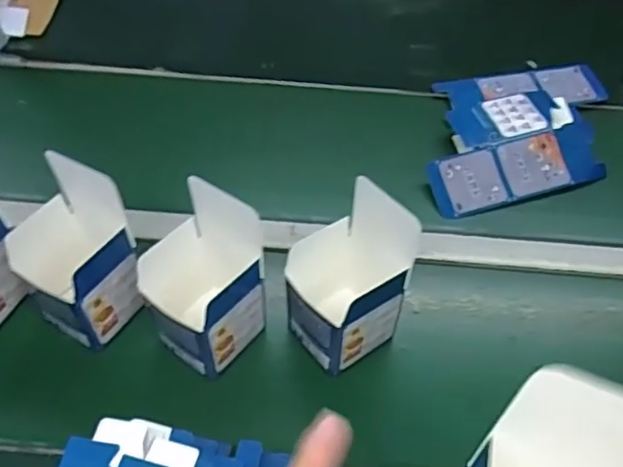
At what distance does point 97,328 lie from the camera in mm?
602

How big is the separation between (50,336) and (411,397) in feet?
1.29

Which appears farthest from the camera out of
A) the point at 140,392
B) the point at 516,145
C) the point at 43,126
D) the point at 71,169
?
the point at 43,126

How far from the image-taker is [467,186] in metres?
0.74

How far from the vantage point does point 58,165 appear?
0.57 metres

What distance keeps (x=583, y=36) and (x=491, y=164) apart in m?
0.33

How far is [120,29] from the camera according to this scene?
92.9 cm

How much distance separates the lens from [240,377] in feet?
2.22

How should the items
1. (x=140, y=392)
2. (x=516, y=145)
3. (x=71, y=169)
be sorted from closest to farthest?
(x=71, y=169), (x=140, y=392), (x=516, y=145)

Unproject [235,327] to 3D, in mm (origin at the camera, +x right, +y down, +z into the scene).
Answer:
(-73, 91, 591)

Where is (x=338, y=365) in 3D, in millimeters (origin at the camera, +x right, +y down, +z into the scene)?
(27, 130, 594)

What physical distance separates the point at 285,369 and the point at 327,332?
129mm

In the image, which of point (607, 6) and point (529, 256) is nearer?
point (529, 256)

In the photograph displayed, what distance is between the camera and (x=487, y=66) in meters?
0.89

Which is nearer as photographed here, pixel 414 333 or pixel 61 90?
pixel 414 333

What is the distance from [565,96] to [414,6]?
276mm

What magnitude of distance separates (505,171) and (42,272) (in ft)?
1.76

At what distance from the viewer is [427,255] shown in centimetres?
70.1

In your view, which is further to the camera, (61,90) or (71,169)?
(61,90)

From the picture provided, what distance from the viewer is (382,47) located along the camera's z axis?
91.3 cm

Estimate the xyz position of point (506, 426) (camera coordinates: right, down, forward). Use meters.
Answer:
(0.089, 0.088, 0.272)

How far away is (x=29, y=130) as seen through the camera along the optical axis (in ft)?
2.91

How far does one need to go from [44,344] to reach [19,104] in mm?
410
